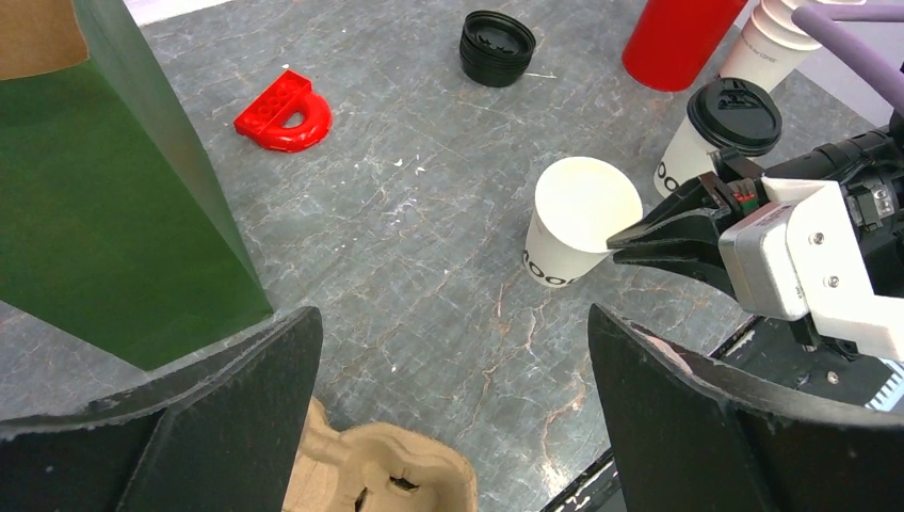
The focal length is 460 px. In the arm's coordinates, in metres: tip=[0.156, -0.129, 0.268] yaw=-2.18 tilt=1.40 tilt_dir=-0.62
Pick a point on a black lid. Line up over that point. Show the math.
Black lid: pixel (732, 111)
Spot straight below the gripper: (424, 439)
Error right in the picture ~ 0.278 m
Error up in the picture ~ 0.276 m
Picture right, in the arm's axes = (cos(yaw), sin(yaw)) = (cos(-2.18), sin(-2.18)) = (-0.572, -0.820)
Picture up, in the arm's axes = (-sin(yaw), cos(yaw)) = (0.820, -0.572)
Move = error right * picture right + error up * picture up = 0.278 * (-0.572, -0.820) + 0.276 * (0.820, -0.572) = (0.067, -0.386) m
New position = tip + move = (0.156, -0.129) + (0.067, -0.386) = (0.223, -0.515) m
Distance to move = sqrt(0.067**2 + (-0.386)**2) = 0.392 m
Lined up to begin with (within 0.02 m)? 0.392 >= 0.02, so no
